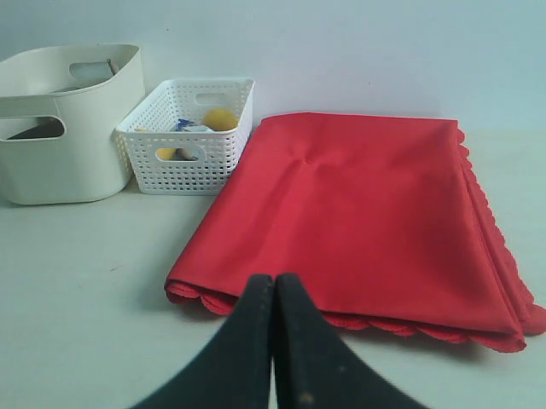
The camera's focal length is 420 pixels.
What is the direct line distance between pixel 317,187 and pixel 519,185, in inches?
9.8 inches
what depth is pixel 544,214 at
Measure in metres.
0.471 metres
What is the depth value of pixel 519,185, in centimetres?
52.5 centimetres
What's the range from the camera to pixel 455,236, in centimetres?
39.7 centimetres
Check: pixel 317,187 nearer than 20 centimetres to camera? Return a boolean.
false
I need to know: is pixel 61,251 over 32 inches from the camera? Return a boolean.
false
